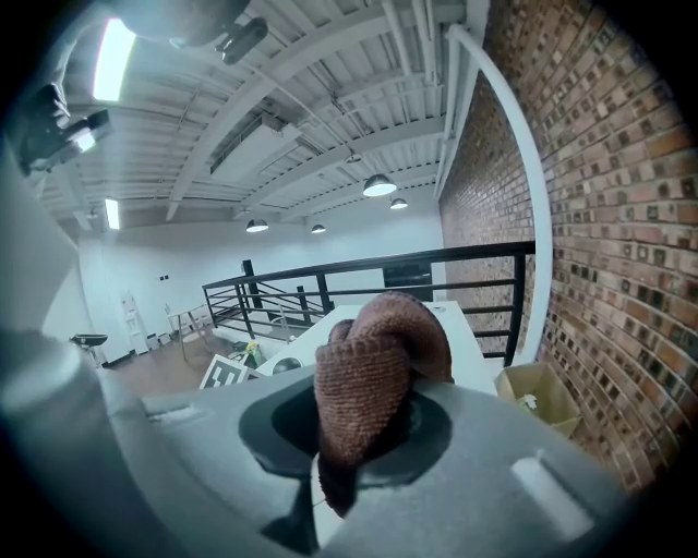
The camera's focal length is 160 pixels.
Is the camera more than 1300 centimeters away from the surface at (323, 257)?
no
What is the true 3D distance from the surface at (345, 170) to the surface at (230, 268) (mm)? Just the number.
4027
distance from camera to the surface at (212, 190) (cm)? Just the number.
272.0
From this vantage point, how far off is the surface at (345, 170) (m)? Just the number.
3.591
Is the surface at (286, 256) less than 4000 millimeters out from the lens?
no
